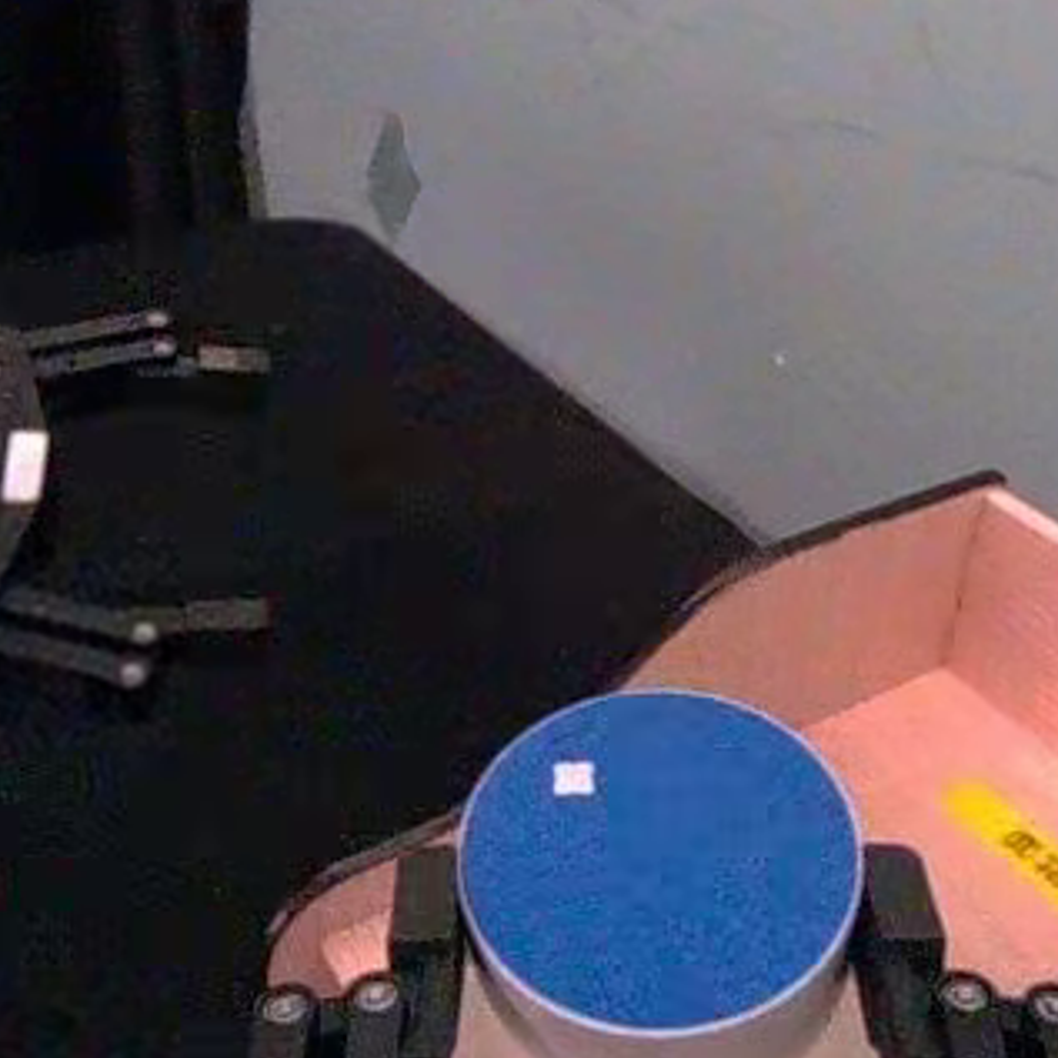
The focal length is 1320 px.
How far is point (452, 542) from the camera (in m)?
0.526
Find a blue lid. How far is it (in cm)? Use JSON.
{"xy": [655, 842], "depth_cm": 14.9}
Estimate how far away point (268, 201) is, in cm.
95.4
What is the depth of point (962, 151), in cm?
40.4
